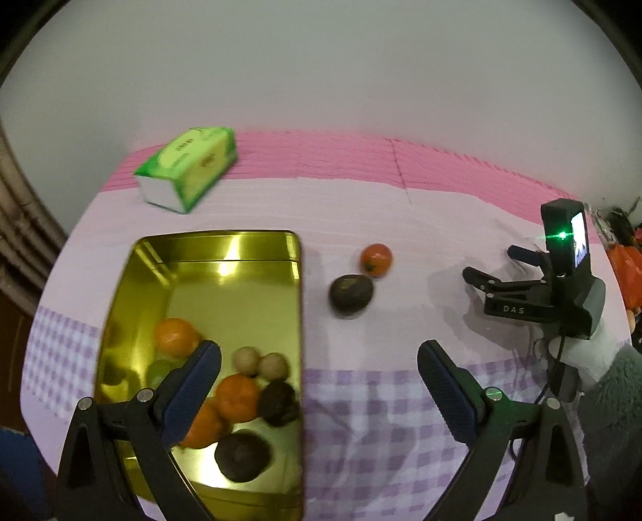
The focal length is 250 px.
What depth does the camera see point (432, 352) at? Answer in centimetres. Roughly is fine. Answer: Around 9 centimetres.
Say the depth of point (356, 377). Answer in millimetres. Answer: Somewhere near 192 millimetres.
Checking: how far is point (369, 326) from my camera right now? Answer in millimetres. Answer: Close to 217 millimetres.
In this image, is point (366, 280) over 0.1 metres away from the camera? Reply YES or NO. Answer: YES
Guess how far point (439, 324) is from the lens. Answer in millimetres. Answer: About 219 millimetres.
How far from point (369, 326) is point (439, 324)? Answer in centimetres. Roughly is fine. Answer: Around 7 centimetres, point to point.
